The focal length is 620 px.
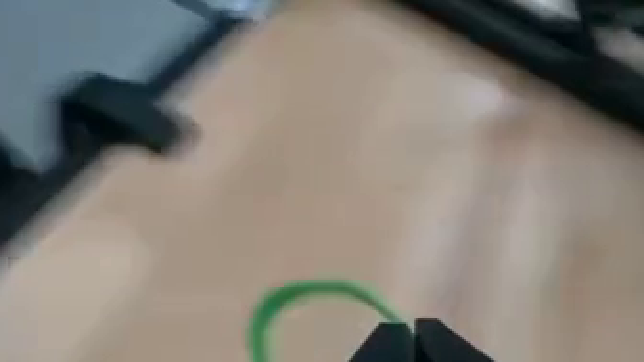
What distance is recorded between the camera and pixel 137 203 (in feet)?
0.869

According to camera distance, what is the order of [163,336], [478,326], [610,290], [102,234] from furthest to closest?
1. [610,290]
2. [478,326]
3. [102,234]
4. [163,336]

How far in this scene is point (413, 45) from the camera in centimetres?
42.4

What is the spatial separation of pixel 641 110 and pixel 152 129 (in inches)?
13.34

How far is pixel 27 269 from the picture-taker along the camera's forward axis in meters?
0.230

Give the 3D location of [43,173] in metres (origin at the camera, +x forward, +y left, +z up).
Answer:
(0.264, 0.116, 0.003)

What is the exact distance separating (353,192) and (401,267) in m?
0.047

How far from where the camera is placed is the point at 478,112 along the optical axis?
39.6 centimetres

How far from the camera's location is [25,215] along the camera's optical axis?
24.6 centimetres

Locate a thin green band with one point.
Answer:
(275,301)

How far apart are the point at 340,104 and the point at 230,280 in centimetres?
14.1

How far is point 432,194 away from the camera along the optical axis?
1.074ft

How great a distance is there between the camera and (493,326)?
27.9 centimetres

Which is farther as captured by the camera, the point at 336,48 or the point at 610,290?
the point at 336,48

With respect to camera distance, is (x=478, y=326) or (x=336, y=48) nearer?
(x=478, y=326)

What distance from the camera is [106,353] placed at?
21.6cm

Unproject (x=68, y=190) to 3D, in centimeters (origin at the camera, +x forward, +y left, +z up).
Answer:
(26.0, 10.4, -0.4)

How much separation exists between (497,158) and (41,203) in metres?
0.247
